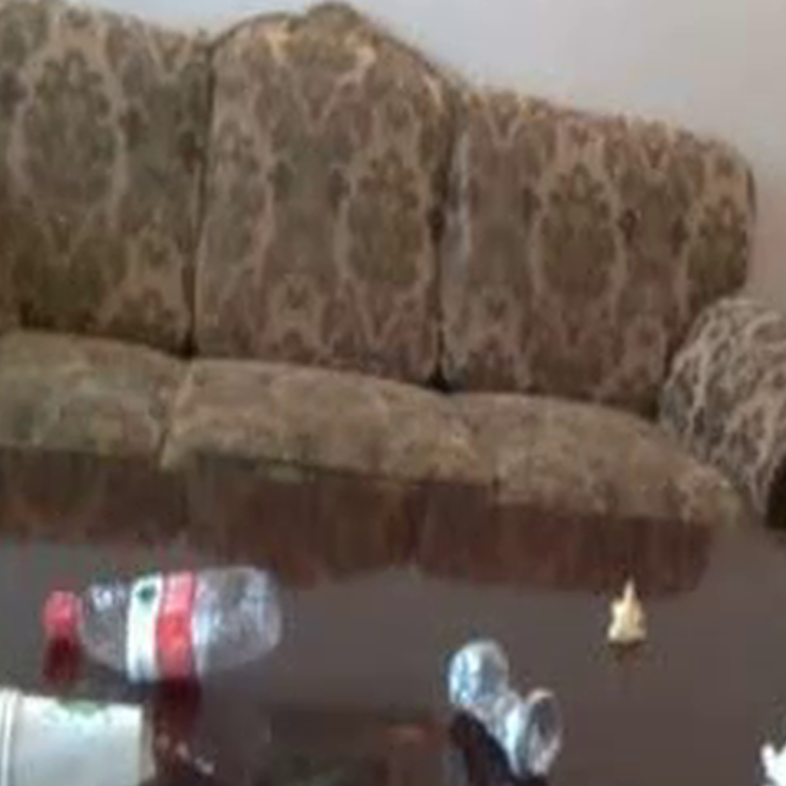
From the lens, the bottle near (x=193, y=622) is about 36 inches away.
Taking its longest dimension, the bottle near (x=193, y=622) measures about 8 inches.
